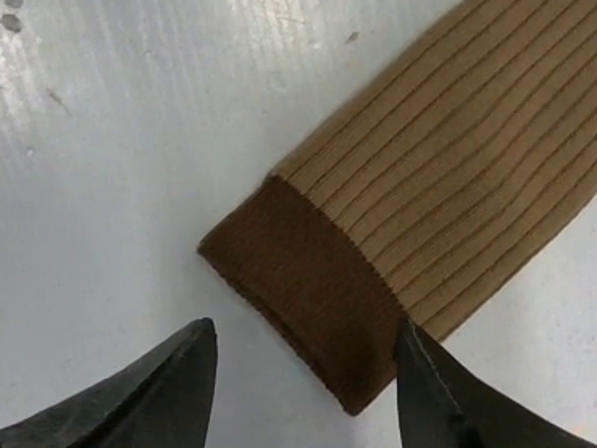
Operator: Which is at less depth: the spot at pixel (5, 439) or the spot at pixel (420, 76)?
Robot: spot at pixel (5, 439)
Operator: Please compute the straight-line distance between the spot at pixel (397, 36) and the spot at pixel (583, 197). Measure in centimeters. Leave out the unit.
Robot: 7.4
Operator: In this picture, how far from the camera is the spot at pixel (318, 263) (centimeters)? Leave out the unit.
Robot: 17.6
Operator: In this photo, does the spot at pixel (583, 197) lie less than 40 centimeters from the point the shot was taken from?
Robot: Yes
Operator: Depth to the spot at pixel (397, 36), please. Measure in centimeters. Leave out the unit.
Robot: 17.3
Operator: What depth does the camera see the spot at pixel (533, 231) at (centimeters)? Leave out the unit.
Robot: 18.6
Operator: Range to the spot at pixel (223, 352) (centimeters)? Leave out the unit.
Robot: 18.0
